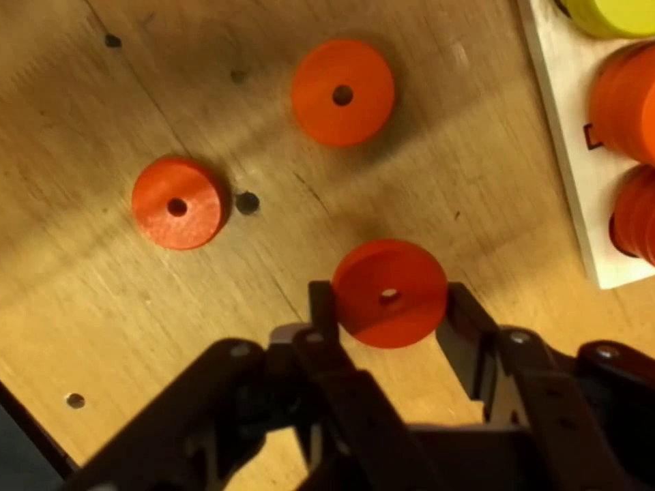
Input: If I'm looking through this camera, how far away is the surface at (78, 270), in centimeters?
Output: ~20.9 cm.
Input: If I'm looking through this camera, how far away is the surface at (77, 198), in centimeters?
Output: ~19.8 cm.
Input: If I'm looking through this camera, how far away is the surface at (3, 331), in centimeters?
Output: ~22.0 cm.
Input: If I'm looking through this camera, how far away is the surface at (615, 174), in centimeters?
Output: ~18.2 cm.
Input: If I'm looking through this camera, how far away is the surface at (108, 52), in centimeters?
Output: ~17.9 cm.
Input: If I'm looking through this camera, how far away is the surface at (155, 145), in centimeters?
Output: ~19.1 cm.
